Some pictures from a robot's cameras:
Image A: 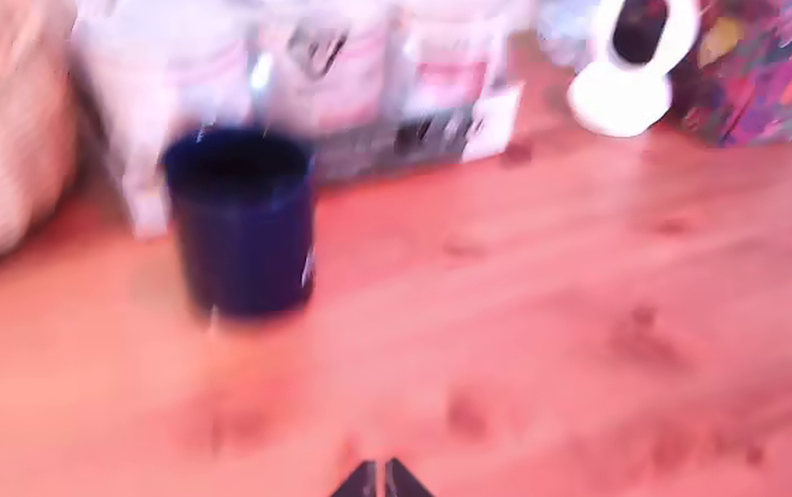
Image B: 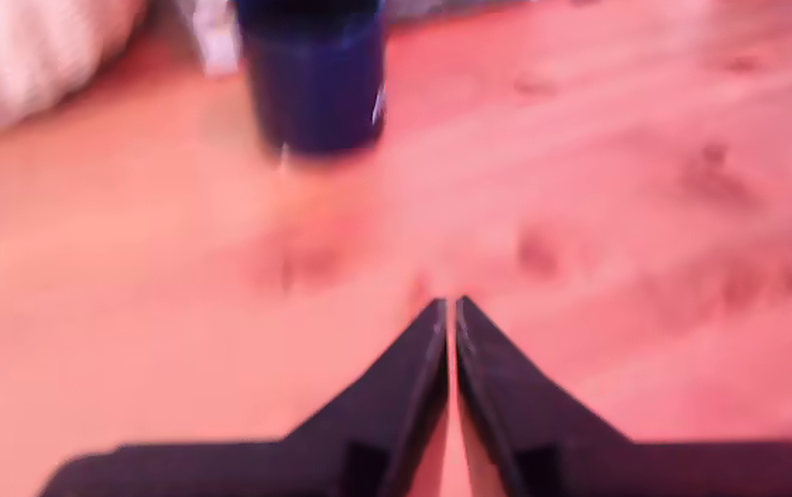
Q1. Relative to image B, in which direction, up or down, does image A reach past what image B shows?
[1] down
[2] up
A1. 2

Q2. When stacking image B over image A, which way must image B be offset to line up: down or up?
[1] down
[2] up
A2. 1

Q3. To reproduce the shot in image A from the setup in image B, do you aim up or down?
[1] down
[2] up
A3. 2

